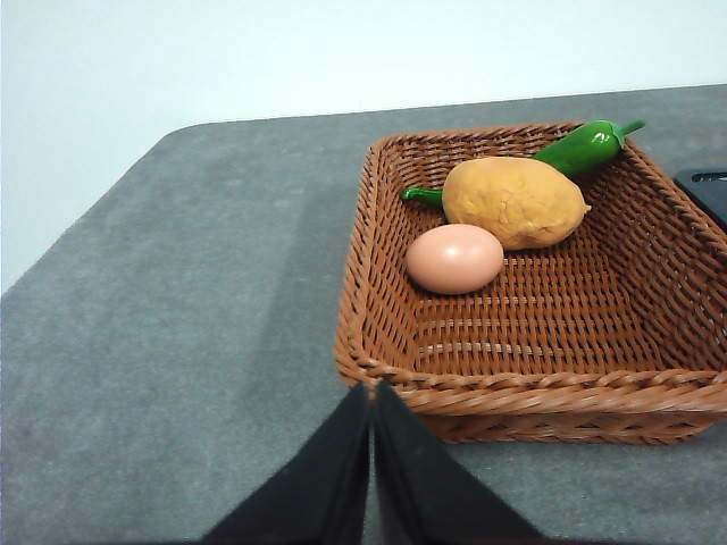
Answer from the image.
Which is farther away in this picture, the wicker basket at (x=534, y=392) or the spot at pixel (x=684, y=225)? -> the spot at pixel (x=684, y=225)
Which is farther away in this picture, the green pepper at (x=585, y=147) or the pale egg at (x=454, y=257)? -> the green pepper
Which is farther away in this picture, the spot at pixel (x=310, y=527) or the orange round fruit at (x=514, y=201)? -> the orange round fruit at (x=514, y=201)
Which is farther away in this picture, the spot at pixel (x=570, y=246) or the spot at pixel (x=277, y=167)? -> the spot at pixel (x=277, y=167)
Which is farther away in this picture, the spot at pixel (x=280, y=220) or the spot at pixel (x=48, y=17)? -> the spot at pixel (x=48, y=17)
